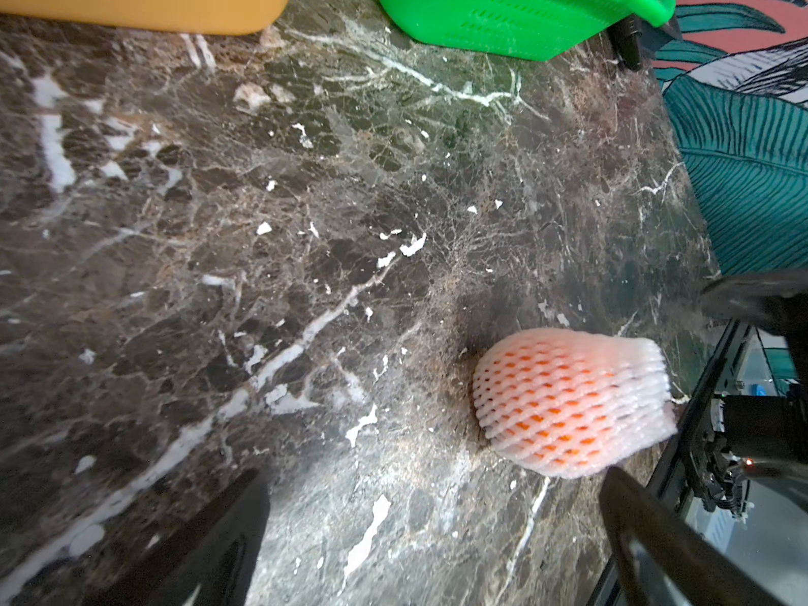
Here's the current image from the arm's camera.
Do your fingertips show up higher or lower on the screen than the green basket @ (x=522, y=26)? lower
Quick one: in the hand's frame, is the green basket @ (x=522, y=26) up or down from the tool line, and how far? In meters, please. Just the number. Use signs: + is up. 0.134
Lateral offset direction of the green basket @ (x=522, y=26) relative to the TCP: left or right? right
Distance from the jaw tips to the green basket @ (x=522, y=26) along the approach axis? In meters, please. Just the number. 0.221
